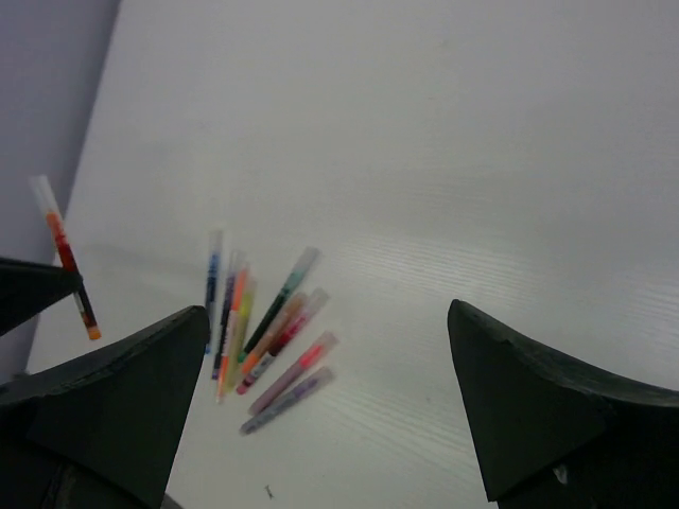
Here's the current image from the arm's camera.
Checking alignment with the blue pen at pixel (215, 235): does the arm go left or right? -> Left
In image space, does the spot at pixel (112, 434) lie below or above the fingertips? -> Below
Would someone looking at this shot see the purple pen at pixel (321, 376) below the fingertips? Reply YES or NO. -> YES
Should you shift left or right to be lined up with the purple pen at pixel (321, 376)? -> Left
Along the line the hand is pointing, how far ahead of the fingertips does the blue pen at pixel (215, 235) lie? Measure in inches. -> Around 9.8 in
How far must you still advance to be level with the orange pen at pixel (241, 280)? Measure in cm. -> Around 18.8 cm
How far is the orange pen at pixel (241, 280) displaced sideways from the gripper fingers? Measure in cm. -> Left by 10.1 cm
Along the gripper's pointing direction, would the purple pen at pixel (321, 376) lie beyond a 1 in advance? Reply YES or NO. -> YES
